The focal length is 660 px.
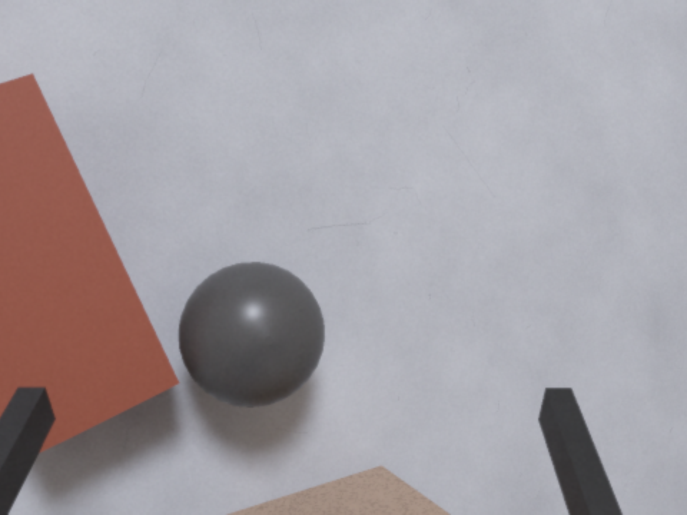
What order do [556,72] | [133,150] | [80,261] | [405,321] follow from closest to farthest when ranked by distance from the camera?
[80,261], [133,150], [405,321], [556,72]

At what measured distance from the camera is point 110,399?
6.98 inches

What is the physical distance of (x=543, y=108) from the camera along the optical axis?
0.26 m

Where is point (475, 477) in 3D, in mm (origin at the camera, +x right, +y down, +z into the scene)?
(49, 82, 244)

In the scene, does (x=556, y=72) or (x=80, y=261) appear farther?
(x=556, y=72)

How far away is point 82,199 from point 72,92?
45 millimetres

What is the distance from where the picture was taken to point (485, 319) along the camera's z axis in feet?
0.81

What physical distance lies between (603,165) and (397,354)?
0.385ft

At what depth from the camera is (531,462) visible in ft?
0.83

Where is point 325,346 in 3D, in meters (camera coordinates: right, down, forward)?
(-0.006, 0.031, 0.226)

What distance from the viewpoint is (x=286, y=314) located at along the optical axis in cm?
18.0

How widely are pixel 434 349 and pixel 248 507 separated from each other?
3.29 inches

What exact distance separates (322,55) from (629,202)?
5.53 inches

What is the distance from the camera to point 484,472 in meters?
0.24

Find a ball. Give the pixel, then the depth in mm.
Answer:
(251,334), 175 mm

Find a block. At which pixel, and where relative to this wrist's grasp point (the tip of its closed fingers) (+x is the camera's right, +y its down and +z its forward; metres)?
[25,258], offset (-0.072, -0.031, 0.028)

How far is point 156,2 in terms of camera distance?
211 millimetres

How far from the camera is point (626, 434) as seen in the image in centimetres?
26.7

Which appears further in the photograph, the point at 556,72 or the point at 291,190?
the point at 556,72
